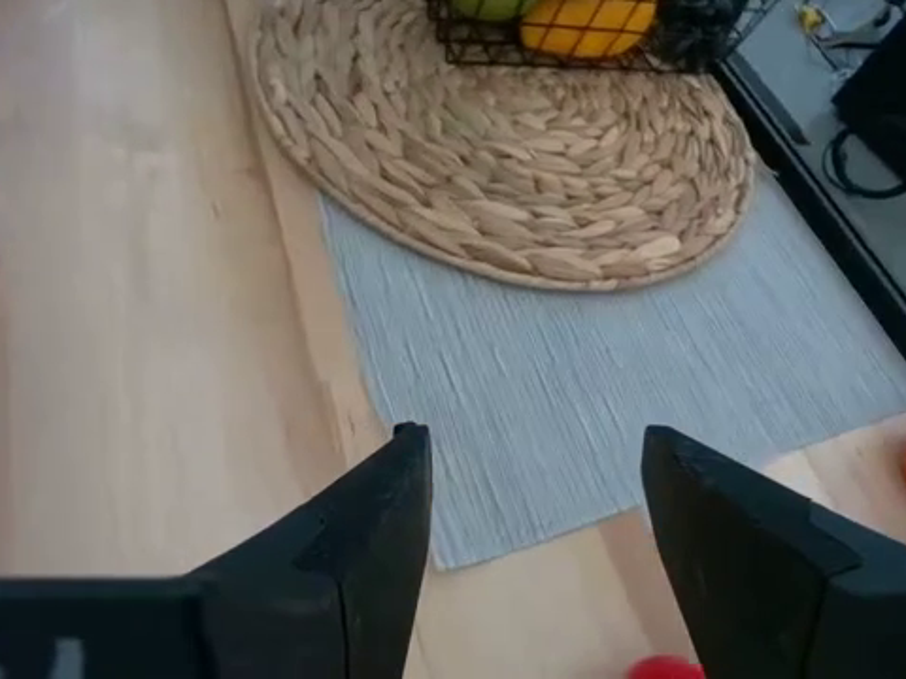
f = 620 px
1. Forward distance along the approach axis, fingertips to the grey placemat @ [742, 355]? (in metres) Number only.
0.26
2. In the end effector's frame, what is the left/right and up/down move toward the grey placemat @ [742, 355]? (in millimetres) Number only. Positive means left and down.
[-146, 84]
